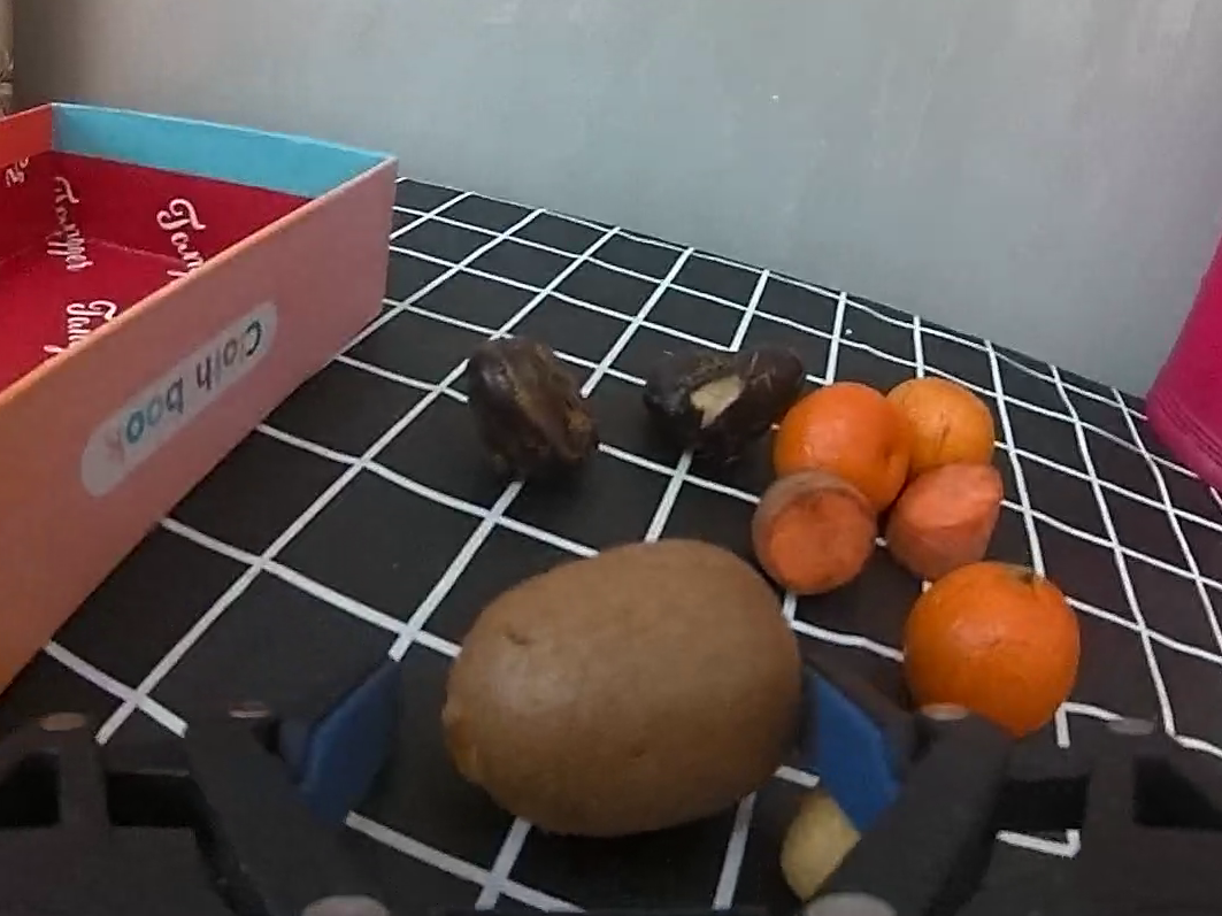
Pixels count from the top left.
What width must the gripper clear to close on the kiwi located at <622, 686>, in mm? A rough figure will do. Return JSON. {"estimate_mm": 58}
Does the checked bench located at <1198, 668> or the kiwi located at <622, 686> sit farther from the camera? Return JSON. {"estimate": "checked bench"}
